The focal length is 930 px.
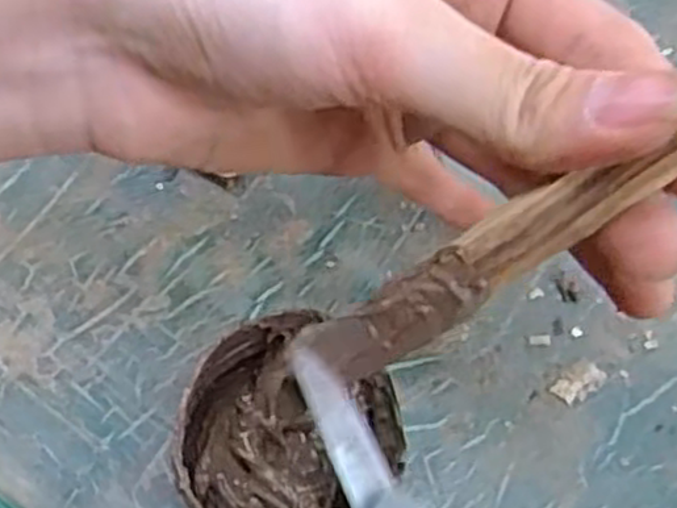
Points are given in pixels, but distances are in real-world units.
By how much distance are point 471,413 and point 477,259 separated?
106mm

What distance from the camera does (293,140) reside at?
0.642 ft

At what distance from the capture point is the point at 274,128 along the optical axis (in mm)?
191

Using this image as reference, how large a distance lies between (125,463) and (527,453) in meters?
0.109

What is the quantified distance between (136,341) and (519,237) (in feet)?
0.434

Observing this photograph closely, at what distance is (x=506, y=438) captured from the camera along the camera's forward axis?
25.8 cm

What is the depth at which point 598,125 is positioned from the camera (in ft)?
0.481

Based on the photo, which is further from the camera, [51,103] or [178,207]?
[178,207]

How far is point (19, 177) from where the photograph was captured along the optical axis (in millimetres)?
270

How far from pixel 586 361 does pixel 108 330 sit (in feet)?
0.439

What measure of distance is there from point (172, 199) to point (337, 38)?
5.29 inches

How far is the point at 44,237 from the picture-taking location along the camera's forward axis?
0.265 metres

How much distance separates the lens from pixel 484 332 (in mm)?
267

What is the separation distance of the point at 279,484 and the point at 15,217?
117 mm

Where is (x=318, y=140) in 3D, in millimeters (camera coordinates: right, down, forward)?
(-4, -24, 200)

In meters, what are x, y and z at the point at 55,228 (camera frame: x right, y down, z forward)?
(-0.081, -0.007, 0.267)

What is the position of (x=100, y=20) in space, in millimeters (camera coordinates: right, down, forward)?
(-40, -40, 159)

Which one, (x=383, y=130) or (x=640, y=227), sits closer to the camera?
(x=640, y=227)

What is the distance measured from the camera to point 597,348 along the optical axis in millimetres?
266

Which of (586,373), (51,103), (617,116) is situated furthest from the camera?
(586,373)

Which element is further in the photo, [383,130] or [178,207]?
[178,207]

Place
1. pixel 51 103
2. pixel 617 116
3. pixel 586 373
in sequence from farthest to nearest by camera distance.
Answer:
pixel 586 373, pixel 51 103, pixel 617 116

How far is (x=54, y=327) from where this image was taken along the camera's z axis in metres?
0.255
